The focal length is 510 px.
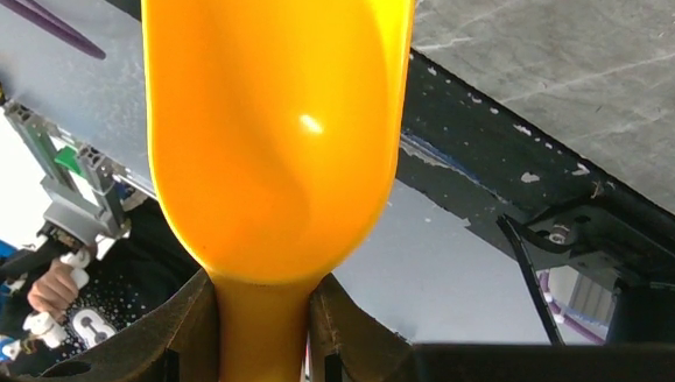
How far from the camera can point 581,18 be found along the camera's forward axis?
22.4cm

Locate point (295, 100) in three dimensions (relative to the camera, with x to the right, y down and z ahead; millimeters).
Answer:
(-10, -21, 116)

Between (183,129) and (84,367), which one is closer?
(84,367)

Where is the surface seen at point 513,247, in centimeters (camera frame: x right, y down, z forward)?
(12.7, 4.2, 38.0)

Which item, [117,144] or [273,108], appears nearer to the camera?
[273,108]

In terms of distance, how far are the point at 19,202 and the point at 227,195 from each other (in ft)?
8.012

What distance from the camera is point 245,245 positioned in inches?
4.65

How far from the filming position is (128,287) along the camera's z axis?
992 mm

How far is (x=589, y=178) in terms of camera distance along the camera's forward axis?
30.1cm

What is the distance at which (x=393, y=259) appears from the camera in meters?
0.518

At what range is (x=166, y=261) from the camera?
1.028 m

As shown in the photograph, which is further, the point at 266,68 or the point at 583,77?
the point at 583,77

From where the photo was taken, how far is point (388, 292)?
612 millimetres

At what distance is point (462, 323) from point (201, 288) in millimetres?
517

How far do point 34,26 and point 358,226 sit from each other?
0.478m

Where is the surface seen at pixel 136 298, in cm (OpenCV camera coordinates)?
(-40.8, 21.9, 98.6)

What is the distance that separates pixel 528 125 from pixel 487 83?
0.117 ft

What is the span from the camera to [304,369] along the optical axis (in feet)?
0.425

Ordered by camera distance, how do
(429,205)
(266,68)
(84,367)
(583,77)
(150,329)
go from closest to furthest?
(84,367), (150,329), (266,68), (583,77), (429,205)

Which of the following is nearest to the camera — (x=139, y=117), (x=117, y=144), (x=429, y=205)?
(x=429, y=205)

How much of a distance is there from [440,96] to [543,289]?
0.685ft

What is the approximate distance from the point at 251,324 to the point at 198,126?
0.049 metres

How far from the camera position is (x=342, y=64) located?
114 mm
